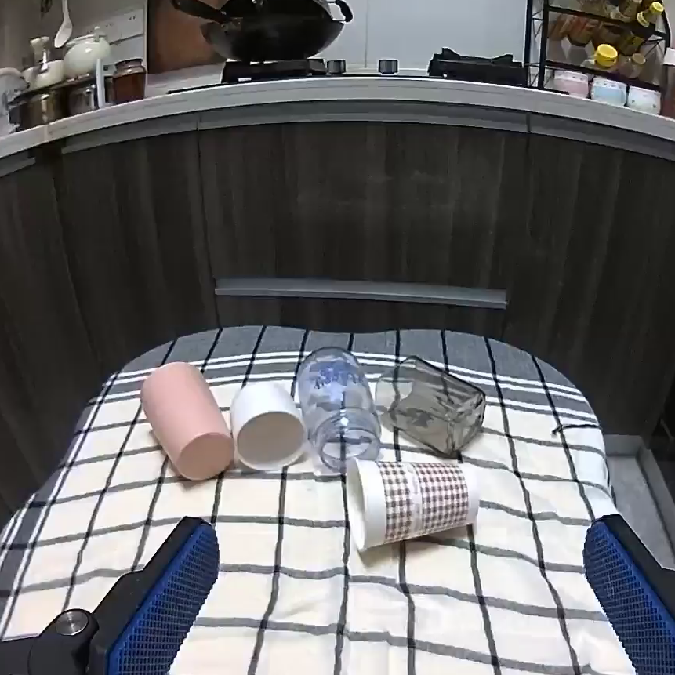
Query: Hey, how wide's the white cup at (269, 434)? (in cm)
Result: Looks like 6.5 centimeters.
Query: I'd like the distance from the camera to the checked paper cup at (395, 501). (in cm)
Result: The depth is 34.1 centimeters.
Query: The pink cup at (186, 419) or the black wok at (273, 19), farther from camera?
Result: The black wok is the more distant one.
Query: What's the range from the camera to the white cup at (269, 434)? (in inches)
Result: Depth: 16.5 inches.
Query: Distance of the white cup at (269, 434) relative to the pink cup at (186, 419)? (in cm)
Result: It comes to 7.7 centimeters.
